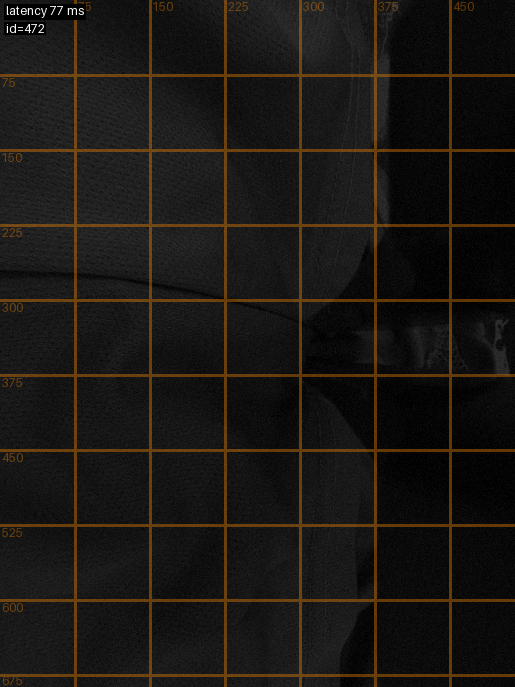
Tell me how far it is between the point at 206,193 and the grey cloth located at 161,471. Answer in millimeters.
around 74 millimeters
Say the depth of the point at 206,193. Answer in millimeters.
around 111 millimeters
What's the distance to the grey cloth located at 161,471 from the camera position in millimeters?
around 110 millimeters
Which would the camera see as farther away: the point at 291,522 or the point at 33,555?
the point at 291,522
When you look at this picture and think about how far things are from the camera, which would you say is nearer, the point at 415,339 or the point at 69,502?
the point at 69,502
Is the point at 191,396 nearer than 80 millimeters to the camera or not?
no
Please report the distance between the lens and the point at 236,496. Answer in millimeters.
around 118 millimeters
